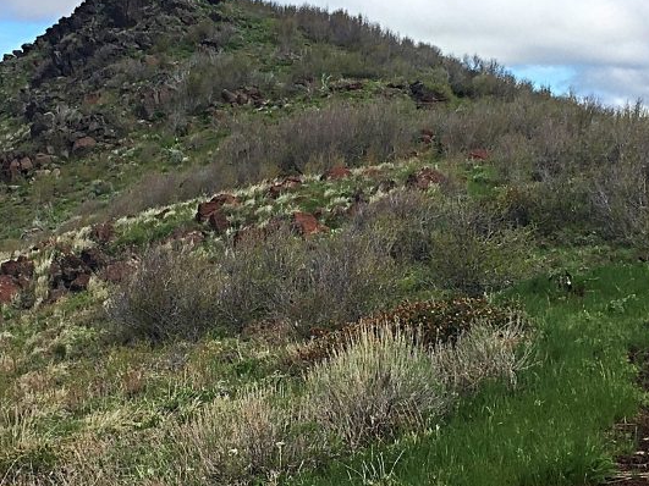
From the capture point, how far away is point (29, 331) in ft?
55.7

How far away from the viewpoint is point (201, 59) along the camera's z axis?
43.2m

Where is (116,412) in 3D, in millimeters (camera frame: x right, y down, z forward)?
(-2625, 2127, 9434)

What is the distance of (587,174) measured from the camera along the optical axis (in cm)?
1738

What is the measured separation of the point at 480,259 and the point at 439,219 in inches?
121

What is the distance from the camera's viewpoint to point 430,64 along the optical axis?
46.0 meters

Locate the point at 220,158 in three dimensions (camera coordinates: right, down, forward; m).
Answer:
(-4.38, -3.57, 31.29)

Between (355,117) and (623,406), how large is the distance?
24.8 m

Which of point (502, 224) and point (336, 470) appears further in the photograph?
point (502, 224)

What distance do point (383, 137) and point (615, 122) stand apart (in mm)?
10502

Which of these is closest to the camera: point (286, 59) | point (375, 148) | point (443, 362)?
point (443, 362)

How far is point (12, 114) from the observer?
155ft

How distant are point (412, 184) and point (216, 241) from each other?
5354 mm

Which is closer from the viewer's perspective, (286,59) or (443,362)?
(443,362)

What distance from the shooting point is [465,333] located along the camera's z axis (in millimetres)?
8789

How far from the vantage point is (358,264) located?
12.7 m

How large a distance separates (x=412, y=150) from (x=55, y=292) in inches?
575

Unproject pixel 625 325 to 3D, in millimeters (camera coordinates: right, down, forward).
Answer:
(3606, 985, 9270)

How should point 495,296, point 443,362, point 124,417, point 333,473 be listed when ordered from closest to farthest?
1. point 333,473
2. point 443,362
3. point 124,417
4. point 495,296

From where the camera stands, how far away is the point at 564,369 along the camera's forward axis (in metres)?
7.41

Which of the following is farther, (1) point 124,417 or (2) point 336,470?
(1) point 124,417

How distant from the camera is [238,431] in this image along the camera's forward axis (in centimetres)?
601

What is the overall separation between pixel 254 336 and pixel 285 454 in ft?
22.5
